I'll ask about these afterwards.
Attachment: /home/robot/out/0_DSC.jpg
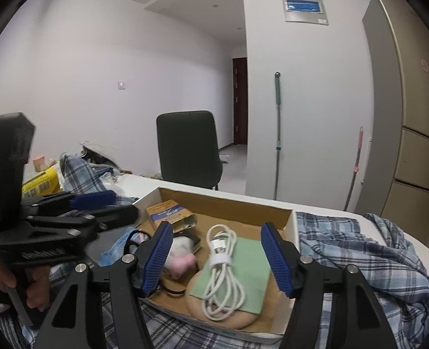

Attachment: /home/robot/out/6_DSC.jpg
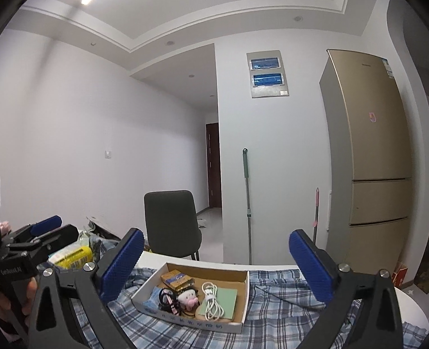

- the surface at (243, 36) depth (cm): 135.8
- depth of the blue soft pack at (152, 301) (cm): 28.6
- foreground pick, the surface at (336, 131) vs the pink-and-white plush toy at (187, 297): pink-and-white plush toy at (187, 297)
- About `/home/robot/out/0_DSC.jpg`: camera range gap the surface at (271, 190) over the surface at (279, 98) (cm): 26.4
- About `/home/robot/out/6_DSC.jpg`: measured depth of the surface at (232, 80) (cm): 143.8
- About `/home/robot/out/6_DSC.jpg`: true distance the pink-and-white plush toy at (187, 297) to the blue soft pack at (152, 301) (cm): 8.3
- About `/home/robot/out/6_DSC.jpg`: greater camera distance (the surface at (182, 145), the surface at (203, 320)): surface at (182, 145)
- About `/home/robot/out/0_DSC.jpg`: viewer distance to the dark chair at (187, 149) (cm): 100.9
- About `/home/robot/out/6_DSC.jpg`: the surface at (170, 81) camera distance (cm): 240.6
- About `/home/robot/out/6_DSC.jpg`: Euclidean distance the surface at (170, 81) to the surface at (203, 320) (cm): 286.7
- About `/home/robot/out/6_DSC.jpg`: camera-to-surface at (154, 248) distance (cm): 118.9
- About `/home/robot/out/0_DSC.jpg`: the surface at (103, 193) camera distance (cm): 17.1
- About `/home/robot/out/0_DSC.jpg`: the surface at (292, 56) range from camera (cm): 91.7
